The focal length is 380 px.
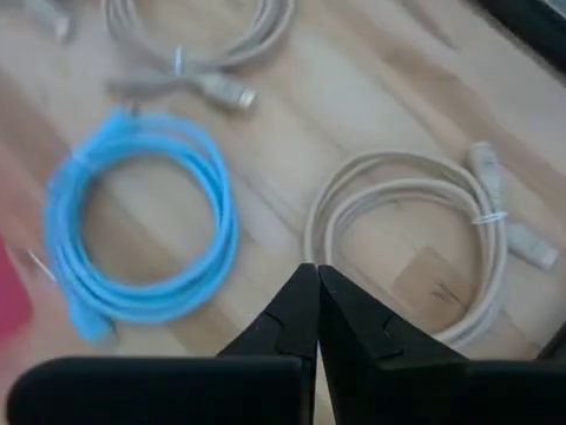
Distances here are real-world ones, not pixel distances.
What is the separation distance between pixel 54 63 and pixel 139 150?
109 millimetres

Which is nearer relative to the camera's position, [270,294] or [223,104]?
[270,294]

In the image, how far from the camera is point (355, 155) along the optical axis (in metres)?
0.285

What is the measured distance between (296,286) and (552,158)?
0.295 m

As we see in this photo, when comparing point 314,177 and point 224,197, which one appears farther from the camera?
point 314,177

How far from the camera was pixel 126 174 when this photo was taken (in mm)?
282

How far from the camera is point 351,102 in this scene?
29.7 centimetres

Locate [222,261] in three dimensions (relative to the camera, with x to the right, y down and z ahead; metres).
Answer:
(-0.041, 0.033, 0.261)

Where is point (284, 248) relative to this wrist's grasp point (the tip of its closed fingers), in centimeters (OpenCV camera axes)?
(-0.9, 0.7, 16.5)

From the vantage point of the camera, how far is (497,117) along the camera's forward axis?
0.975ft

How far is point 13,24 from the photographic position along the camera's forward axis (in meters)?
0.303

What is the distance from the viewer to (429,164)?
28.9 centimetres

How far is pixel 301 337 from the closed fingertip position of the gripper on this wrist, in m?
0.045

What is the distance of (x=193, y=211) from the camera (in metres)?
0.278

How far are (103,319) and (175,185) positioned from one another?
0.340 ft

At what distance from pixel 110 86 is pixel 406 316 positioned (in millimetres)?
280

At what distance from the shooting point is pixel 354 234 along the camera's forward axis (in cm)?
27.7

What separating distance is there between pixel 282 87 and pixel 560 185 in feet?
0.737

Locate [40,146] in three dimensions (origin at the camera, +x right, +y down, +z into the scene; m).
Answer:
(-0.182, -0.049, 0.285)

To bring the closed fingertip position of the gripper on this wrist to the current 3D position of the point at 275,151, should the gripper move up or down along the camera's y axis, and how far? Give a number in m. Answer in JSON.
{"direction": "up", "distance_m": 0.065}

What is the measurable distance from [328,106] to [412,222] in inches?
4.25

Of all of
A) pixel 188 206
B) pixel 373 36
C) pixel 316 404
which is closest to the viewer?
pixel 316 404

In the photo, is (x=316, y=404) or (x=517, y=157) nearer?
(x=316, y=404)

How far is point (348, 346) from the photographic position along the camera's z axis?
0.070 meters

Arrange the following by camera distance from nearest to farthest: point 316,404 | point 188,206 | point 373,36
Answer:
point 316,404 → point 188,206 → point 373,36

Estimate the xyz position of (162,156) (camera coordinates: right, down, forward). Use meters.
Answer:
(-0.090, -0.042, 0.285)

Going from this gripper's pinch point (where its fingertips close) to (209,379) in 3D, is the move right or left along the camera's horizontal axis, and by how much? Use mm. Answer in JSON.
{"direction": "left", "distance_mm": 17}
